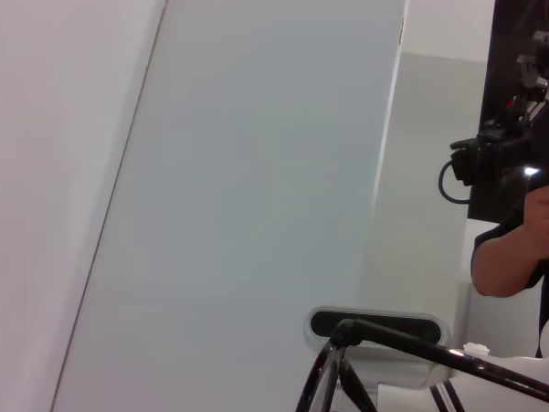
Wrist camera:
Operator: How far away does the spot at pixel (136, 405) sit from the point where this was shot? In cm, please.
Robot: That's 75.8 cm.
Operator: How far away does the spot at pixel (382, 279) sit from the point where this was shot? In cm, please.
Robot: That's 182.4 cm.
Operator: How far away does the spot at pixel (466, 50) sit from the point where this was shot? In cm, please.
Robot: That's 203.8 cm.
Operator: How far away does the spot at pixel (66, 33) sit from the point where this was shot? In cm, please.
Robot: That's 65.2 cm.
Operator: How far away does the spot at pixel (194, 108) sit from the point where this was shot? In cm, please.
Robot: That's 82.4 cm.
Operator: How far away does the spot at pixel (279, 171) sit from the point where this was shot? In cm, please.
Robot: That's 79.5 cm.
